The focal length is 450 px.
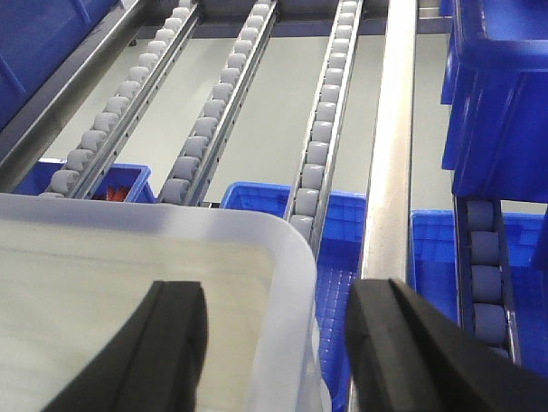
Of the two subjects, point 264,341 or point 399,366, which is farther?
point 264,341

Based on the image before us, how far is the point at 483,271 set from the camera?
0.388m

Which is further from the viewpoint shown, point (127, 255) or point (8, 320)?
point (8, 320)

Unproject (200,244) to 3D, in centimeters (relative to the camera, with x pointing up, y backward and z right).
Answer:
(-1.6, -19.0, -3.1)

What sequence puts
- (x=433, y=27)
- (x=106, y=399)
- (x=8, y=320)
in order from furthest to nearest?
(x=433, y=27) → (x=8, y=320) → (x=106, y=399)

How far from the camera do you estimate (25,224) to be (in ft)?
0.668

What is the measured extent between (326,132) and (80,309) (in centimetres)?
34.0

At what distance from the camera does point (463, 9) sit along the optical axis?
0.349 m

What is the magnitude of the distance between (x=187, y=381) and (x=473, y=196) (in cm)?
39.9

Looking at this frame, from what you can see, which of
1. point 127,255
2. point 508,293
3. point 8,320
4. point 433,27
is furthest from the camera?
point 433,27

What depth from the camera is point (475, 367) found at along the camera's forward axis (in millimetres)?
76

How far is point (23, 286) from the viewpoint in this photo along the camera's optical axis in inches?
9.89

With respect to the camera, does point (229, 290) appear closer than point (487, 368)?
No

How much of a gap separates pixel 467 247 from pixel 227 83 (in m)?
0.378

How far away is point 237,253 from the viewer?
7.40 inches

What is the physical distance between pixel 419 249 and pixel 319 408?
32.85 inches

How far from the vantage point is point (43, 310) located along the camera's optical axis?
0.904ft

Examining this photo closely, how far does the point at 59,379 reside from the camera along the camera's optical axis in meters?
0.370

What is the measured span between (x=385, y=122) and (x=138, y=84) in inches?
14.74

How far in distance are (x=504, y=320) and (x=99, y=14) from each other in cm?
73.7

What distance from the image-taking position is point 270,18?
0.741 m

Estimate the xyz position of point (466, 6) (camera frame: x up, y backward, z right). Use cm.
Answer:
(15.8, -35.2, 15.2)

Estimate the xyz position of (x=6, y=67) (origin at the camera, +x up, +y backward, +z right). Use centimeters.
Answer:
(18.0, -58.2, -34.7)
